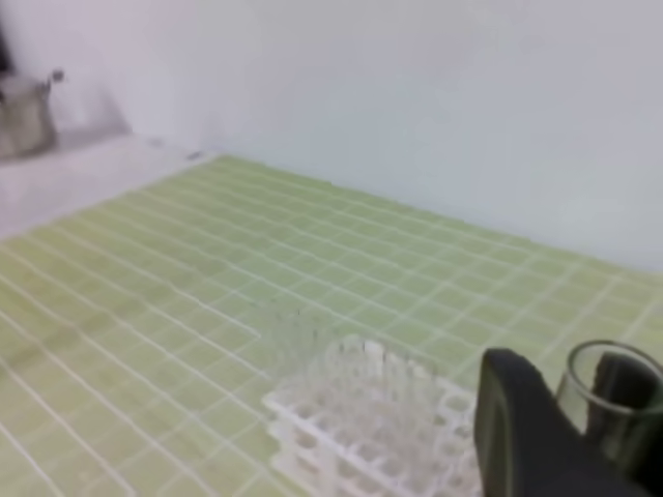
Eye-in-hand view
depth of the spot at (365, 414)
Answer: around 43.7 centimeters
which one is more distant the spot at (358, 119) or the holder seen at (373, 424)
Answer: the spot at (358, 119)
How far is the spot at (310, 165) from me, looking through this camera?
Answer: around 102.1 centimeters
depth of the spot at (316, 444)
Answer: around 44.0 centimeters
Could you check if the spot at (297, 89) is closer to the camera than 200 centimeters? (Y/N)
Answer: Y
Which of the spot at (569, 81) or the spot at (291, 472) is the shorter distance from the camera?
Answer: the spot at (291, 472)
